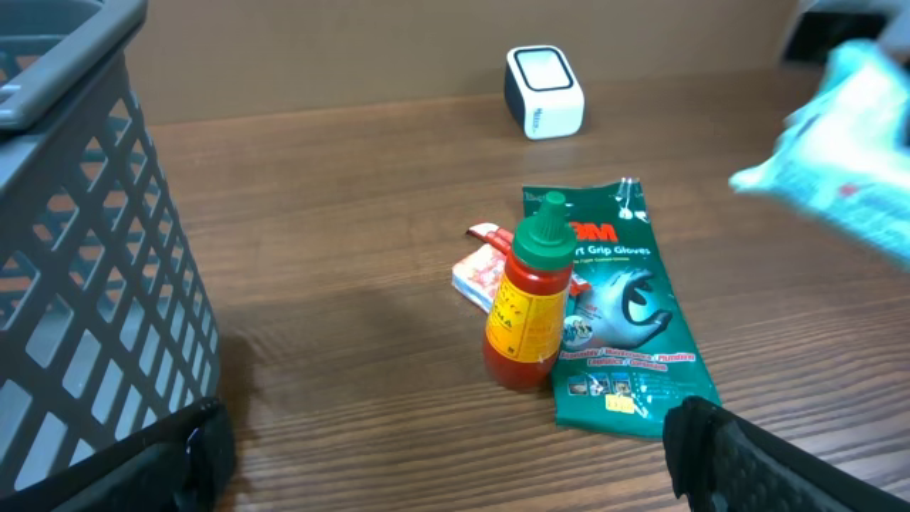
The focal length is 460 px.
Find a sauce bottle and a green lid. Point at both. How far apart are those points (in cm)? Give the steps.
Sauce bottle: pixel (529, 305), depth ≈ 31.3 cm
Green lid: pixel (545, 233), depth ≈ 28.7 cm
Gap in the image plane ≈ 4.7 cm
Depth gap = 31.3 − 28.7 = 2.6 cm
Straight-line distance = √(gap in the image plane² + depth gap²) = √(4.7² + 2.6²) = 5.4 cm
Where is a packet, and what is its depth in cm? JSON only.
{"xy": [630, 369], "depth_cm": 38.0}
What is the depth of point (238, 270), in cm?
47.3
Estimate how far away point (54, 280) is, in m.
0.173
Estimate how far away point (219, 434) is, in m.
0.091
